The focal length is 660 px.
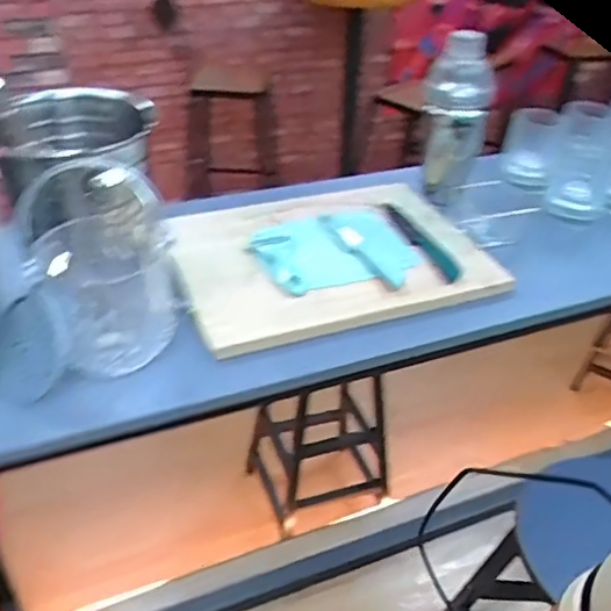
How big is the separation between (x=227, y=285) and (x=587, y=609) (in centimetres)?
49.2

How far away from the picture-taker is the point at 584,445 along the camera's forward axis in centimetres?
174.7

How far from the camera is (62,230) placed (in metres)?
0.652

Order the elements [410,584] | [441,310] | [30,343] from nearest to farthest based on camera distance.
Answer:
[30,343]
[441,310]
[410,584]

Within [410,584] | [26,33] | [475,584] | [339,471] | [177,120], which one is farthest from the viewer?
[177,120]

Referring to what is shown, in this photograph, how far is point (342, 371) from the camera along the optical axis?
26.30 inches

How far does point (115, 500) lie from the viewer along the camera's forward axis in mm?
1674

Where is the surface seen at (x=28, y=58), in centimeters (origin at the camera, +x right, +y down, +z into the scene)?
(-94.9, -84.5, 225.7)

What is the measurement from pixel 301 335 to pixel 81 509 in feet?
3.974

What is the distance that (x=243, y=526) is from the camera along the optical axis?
1772mm

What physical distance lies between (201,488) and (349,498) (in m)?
0.408

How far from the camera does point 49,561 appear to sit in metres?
1.593

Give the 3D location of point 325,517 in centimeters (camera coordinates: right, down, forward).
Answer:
(4.9, 51.2, 158.8)

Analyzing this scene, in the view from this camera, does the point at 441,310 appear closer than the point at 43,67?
Yes

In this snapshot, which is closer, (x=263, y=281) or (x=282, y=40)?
(x=263, y=281)

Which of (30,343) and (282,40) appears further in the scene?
(282,40)

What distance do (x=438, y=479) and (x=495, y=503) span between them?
0.766 m

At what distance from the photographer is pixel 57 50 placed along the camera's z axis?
223.8cm

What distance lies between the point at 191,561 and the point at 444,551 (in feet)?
2.172

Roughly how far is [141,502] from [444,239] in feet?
3.968

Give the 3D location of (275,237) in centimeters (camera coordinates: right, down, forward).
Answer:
(-3.6, -8.3, 80.3)

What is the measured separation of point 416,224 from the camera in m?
0.873

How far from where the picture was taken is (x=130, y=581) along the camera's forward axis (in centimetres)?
165.8
